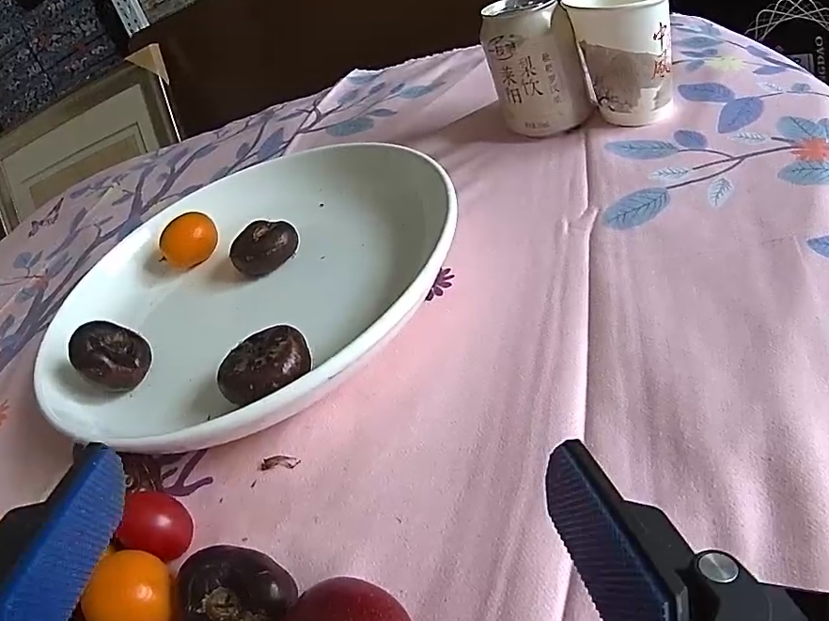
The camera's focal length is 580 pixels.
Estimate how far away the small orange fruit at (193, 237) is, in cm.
38.7
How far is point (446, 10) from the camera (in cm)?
103.4
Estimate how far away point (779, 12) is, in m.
0.77
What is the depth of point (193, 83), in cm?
122.0
